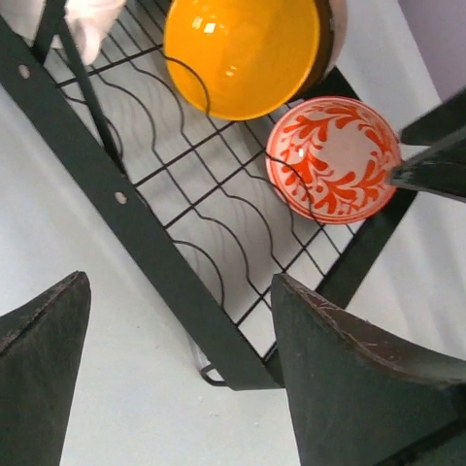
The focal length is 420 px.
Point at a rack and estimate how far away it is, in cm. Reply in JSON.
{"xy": [161, 162], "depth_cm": 32.0}
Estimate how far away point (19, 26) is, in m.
0.279
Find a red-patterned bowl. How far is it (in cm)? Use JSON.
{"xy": [333, 149], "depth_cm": 36.8}
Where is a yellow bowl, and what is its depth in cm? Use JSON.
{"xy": [245, 41], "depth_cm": 34.8}
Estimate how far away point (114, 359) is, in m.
0.279
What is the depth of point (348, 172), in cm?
36.3
